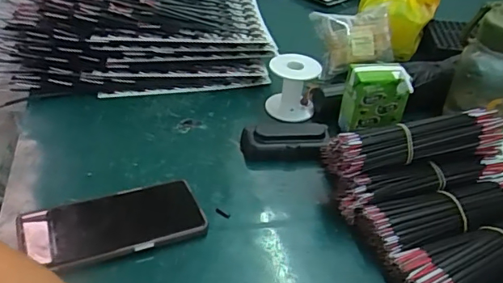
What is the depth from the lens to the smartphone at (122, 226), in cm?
45.9
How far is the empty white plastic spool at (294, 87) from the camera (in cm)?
62.5
